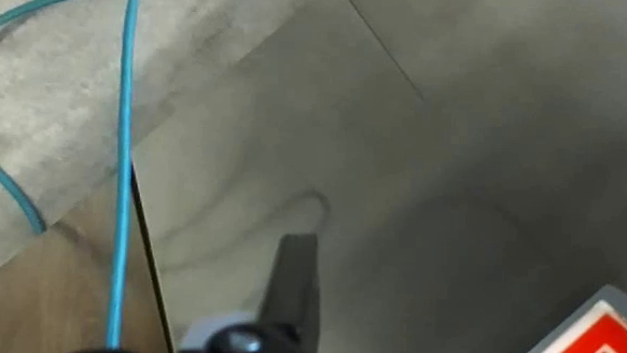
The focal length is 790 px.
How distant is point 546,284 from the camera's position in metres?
0.37

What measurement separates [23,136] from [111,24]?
159mm

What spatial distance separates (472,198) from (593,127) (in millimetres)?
80

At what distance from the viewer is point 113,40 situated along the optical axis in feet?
2.90

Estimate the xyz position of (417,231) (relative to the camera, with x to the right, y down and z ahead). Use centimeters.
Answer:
(6.2, 3.3, 46.7)

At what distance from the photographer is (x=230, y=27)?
911 millimetres

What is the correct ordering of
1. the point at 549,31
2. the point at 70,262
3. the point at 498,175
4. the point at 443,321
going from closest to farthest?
the point at 443,321 → the point at 498,175 → the point at 549,31 → the point at 70,262

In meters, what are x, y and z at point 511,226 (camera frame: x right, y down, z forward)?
(0.107, 0.027, 0.419)

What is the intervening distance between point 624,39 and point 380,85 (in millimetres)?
208

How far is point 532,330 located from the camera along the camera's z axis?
1.174 feet

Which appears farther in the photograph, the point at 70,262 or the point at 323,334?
the point at 70,262

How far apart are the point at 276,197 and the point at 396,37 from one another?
185 mm

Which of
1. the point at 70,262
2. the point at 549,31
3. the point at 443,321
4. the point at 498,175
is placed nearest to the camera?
the point at 443,321

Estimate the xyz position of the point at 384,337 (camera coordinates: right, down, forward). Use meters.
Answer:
(0.038, 0.085, 0.416)

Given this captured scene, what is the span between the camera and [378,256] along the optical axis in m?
0.47

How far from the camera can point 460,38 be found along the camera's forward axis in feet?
2.01

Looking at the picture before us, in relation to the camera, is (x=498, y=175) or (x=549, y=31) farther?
(x=549, y=31)

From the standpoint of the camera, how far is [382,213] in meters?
0.50

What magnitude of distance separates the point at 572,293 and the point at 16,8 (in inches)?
27.01

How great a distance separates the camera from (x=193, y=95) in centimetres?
88.0

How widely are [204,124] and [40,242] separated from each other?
0.24 m

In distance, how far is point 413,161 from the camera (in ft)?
1.72

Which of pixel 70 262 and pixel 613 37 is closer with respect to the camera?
pixel 613 37
